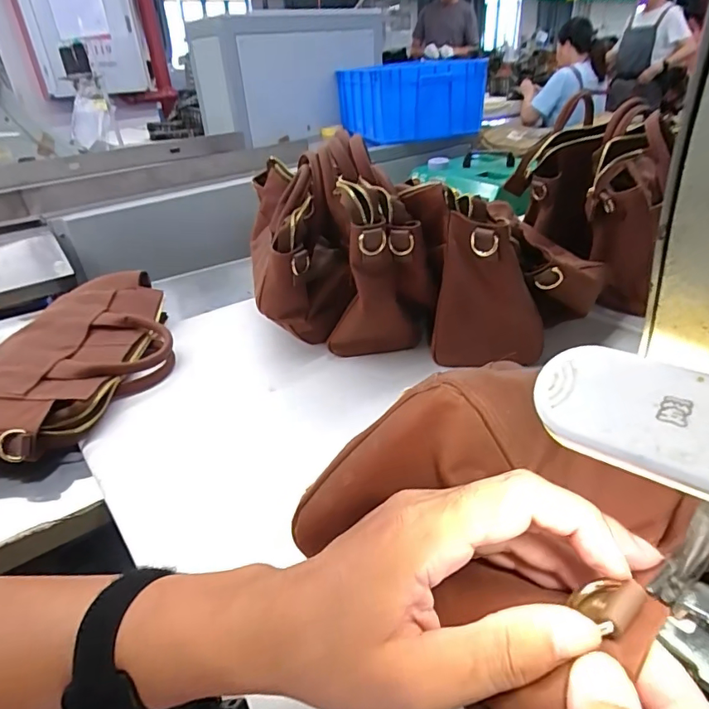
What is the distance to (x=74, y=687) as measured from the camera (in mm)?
216

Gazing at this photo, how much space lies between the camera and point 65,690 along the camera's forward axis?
8.46 inches

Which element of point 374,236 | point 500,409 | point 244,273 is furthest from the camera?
point 244,273

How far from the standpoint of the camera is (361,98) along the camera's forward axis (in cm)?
162.1

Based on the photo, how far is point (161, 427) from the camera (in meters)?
0.51

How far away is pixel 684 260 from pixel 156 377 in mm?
547

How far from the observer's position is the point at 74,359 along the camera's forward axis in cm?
55.3

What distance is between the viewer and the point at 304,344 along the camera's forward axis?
0.61 metres

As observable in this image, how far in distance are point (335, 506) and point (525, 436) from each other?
10.1cm

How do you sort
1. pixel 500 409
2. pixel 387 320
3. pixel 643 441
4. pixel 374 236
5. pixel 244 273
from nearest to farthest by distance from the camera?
pixel 643 441 → pixel 500 409 → pixel 374 236 → pixel 387 320 → pixel 244 273

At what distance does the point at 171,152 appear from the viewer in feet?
4.96

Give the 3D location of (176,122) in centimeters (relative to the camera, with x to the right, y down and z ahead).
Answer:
(-80.1, -104.4, 219.1)

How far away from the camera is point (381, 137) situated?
5.335 ft

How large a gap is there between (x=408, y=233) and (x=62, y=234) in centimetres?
83.8

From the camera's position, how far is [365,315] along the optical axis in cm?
54.6

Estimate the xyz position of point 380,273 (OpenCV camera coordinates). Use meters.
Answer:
(0.028, -0.085, 0.514)

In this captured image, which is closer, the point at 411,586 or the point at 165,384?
the point at 411,586

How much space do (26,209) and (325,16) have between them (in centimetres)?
122.9

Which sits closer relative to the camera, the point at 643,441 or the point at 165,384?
the point at 643,441

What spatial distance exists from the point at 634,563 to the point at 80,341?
60.2 centimetres

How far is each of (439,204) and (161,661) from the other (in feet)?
1.48

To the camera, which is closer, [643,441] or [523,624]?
[643,441]

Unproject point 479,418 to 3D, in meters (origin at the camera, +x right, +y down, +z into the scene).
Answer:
(0.059, 0.031, 0.232)
